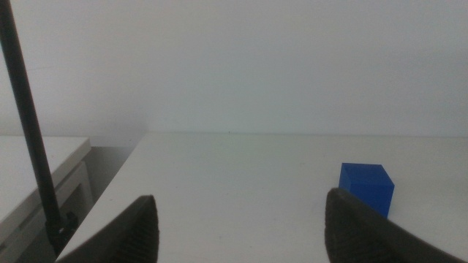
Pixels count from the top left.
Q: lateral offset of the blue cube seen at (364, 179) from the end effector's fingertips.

15 centimetres right

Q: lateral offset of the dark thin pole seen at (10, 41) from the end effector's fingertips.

27 centimetres left

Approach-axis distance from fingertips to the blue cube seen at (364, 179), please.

25 centimetres

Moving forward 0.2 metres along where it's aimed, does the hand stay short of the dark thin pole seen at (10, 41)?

Yes

